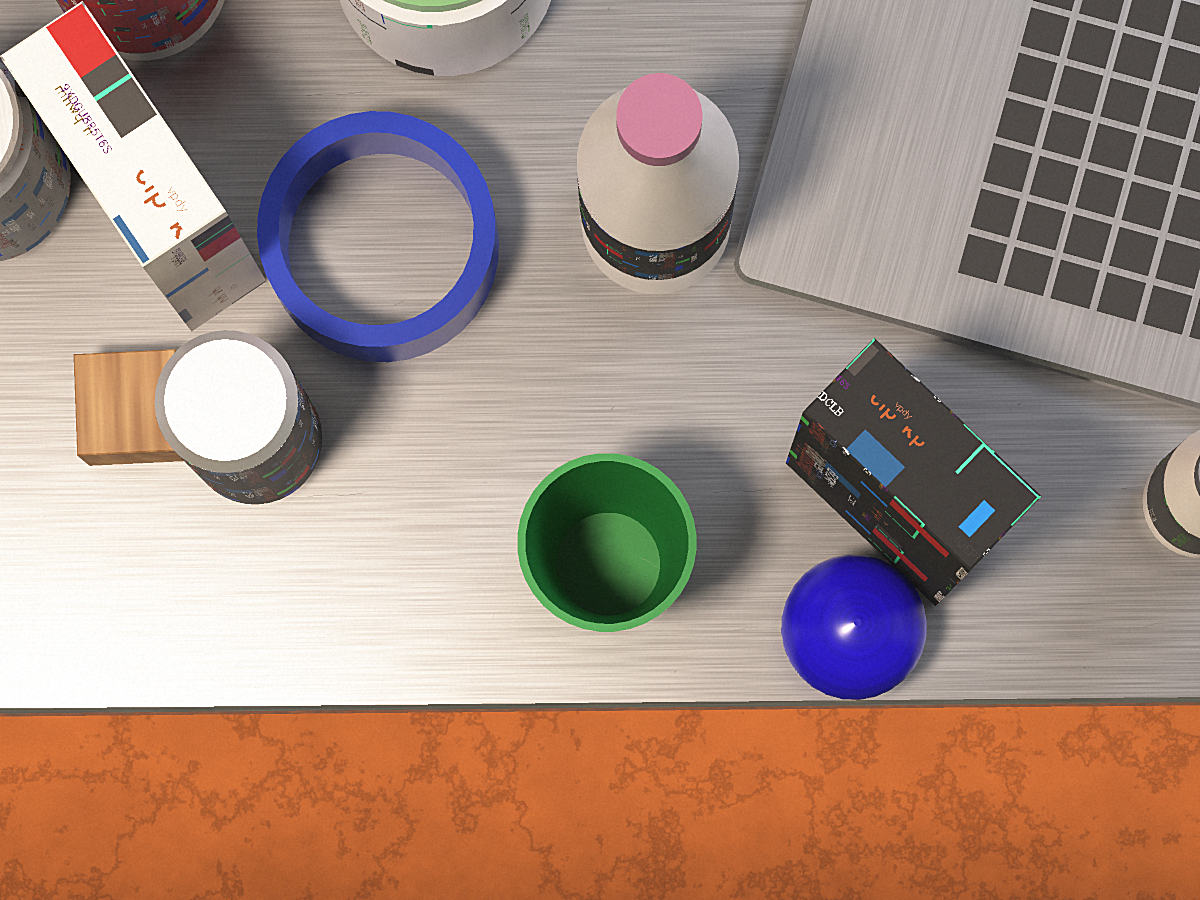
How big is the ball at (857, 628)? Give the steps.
Physical size ≈ 5.6 cm
Endpoints: (789, 594), (918, 659)
Size in pixels = √((918 − 789)² + (659 − 594)²) = 144 px
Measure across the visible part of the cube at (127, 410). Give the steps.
Physical size ≈ 4.4 cm
Endpoints: (124, 352), (130, 463)
Size in pixels = √((130 − 124)² + (463 − 352)²) = 111 px
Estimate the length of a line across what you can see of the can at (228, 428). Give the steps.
Physical size ≈ 5.2 cm
Endpoints: (190, 467), (289, 367)
Size in pixels = √((289 − 190)² + (467 − 367)²) = 141 px
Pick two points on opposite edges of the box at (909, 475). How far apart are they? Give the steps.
Physical size ≈ 8.2 cm
Endpoints: (821, 392), (988, 551)
Size in pixels = √((988 − 821)² + (551 − 392)²) = 231 px
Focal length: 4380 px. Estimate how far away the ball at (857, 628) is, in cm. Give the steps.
Depth = focal length × physical size / size in pixels = 4380 × 5.6 / 144 = 170.3 cm
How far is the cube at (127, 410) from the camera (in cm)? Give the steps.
Depth = focal length × physical size / size in pixels = 4380 × 4.4 / 111 = 173.6 cm
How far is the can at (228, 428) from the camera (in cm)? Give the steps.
Depth = focal length × physical size / size in pixels = 4380 × 5.2 / 141 = 161.5 cm
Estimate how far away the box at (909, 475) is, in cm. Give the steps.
Depth = focal length × physical size / size in pixels = 4380 × 8.2 / 231 = 155.5 cm
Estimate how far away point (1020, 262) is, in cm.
173.7
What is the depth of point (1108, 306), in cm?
173.5
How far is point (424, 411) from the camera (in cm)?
174.5
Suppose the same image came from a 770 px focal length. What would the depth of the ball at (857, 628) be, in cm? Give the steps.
Depth = focal length × physical size / size in pixels = 770 × 5.6 / 144 = 29.9 cm
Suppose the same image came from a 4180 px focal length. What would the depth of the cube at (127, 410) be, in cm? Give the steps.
Depth = focal length × physical size / size in pixels = 4180 × 4.4 / 111 = 165.7 cm
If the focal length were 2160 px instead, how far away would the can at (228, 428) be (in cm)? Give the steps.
Depth = focal length × physical size / size in pixels = 2160 × 5.2 / 141 = 79.7 cm
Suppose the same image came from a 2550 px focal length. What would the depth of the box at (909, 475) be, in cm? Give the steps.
Depth = focal length × physical size / size in pixels = 2550 × 8.2 / 231 = 90.5 cm
